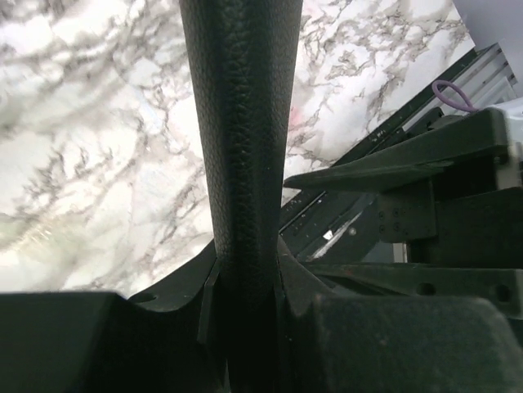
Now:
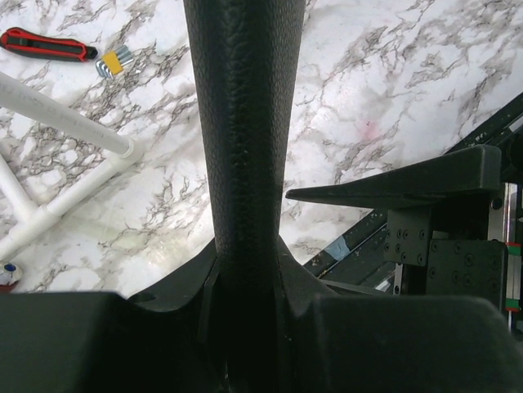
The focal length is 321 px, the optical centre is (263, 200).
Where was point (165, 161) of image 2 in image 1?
[53, 127]
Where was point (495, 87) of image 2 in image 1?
[393, 91]
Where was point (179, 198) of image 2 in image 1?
[73, 175]
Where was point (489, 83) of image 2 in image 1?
[390, 87]
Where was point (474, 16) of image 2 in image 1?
[380, 25]
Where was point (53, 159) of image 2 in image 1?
out of view
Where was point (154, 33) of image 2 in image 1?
out of view
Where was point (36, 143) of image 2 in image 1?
out of view
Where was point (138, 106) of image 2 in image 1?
[13, 50]
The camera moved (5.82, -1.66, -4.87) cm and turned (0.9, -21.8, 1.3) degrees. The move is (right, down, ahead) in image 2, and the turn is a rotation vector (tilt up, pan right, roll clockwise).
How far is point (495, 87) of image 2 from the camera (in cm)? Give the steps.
In image 1: (393, 91)
Lens distortion: small
Without the rotation = (393, 91) rotated by (-0.9, 21.8, -1.3) degrees = (566, 62)
Shift in x = 566 - 495 = 71 px
Pixels from centre = 566 - 263 = 303 px
Depth = (focal length * move right - pixels from centre * move ahead) / shift = (321 * 5.82 - 303 * (-4.87)) / 71 = (1868.22 - (-1475.61)) / 71 = 3343.83 / 71 = 47.1 cm
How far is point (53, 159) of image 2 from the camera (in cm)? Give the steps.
In image 1: out of view, so can't triangulate
Estimated depth: about 50.6 cm
